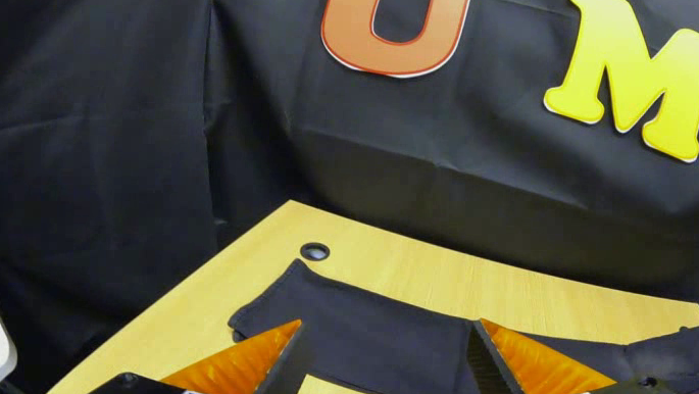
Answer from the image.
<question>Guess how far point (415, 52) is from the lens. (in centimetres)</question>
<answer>53.7 cm</answer>
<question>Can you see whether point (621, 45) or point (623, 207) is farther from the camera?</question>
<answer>point (623, 207)</answer>
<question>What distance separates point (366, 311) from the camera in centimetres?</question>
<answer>44.3 cm</answer>
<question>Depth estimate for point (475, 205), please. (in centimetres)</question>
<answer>59.5 cm</answer>
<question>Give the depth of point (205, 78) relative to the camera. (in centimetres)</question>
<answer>66.8 cm</answer>
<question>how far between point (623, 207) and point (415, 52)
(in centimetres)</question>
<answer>52.9 cm</answer>
